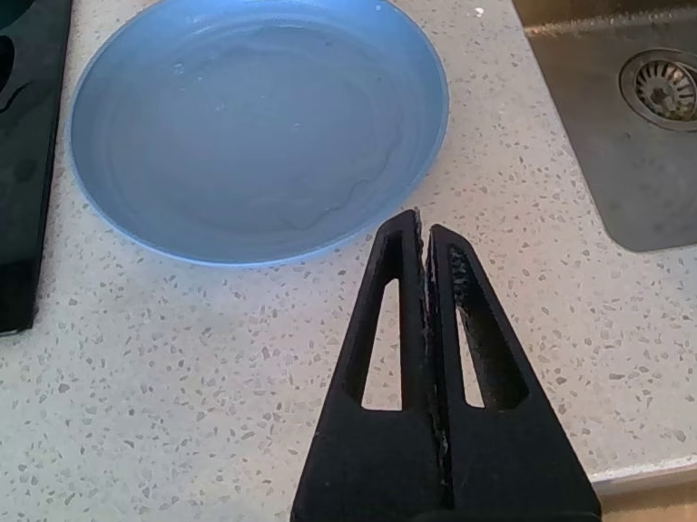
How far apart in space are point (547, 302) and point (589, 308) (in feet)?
0.068

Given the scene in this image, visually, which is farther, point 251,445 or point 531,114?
point 531,114

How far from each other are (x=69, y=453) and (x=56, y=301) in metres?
0.081

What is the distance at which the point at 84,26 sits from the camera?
0.405 metres

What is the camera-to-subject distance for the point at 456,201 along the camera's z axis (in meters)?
0.324

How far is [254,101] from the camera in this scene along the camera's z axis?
366 millimetres

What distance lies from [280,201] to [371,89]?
3.68 inches

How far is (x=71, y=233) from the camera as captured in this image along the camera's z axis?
1.076 feet

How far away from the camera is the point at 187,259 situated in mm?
295

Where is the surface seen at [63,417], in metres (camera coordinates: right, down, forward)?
(-0.134, 0.074, 0.278)

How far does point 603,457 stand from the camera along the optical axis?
259 mm

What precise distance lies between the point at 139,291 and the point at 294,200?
0.314 feet

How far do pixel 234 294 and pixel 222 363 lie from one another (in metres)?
0.038

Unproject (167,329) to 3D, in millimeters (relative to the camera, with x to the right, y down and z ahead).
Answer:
(-91, 34, 297)

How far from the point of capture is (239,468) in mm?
264

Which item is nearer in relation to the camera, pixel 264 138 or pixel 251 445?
pixel 251 445

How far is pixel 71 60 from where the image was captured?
15.38 inches

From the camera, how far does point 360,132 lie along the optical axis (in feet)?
1.139

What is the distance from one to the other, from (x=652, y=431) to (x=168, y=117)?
12.32 inches

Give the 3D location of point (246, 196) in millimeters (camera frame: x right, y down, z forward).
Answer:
(-57, -36, 333)

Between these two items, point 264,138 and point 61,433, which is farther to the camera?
point 264,138
